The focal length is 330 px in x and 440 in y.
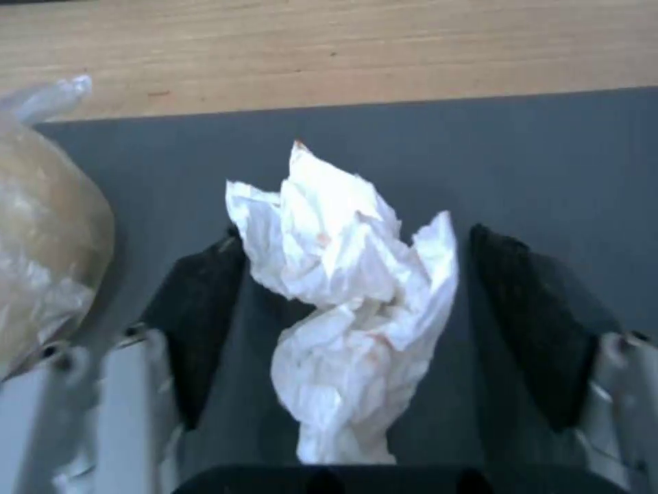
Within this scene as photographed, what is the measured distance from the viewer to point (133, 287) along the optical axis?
13.5 centimetres

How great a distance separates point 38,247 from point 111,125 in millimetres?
84

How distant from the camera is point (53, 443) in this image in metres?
0.068

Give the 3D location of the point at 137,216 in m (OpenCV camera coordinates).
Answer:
(-0.087, -0.010, 0.149)

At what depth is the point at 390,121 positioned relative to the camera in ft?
0.535

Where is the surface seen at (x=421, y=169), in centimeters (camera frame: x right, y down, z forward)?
(4.1, -2.6, 15.1)

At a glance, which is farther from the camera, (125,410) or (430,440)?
(430,440)

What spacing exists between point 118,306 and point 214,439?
5.8 cm

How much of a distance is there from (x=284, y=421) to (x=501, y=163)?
4.87 inches

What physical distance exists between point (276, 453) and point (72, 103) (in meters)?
0.187

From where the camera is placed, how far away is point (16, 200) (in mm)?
104

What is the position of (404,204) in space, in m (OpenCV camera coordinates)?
(0.032, -0.013, 0.144)

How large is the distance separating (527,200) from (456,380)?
6.9 cm

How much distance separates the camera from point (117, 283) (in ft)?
0.446

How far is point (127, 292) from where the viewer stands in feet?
0.439

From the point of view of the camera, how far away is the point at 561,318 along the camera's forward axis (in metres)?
0.087

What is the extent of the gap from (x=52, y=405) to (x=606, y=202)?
0.628ft

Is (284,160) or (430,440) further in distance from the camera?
(284,160)

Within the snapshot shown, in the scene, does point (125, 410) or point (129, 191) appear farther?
point (129, 191)

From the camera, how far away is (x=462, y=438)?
108mm

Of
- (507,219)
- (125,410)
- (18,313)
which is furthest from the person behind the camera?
(507,219)

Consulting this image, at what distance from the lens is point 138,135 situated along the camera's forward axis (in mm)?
170

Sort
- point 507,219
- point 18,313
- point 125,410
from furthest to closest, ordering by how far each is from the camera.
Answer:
point 507,219
point 18,313
point 125,410
